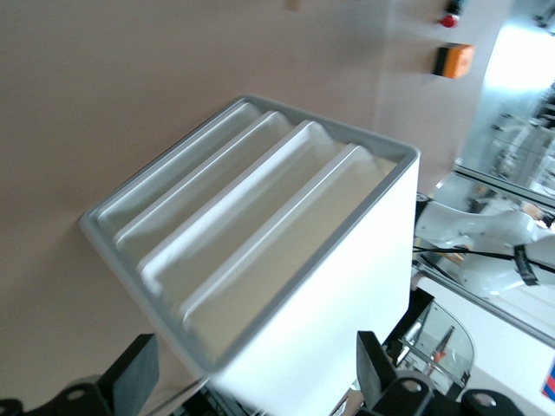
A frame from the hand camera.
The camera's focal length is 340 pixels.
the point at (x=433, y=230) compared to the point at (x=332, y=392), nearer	point at (x=332, y=392)
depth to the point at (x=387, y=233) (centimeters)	35
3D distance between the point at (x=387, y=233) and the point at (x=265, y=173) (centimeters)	15
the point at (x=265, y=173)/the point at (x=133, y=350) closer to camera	point at (x=133, y=350)
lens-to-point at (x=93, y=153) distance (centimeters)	39
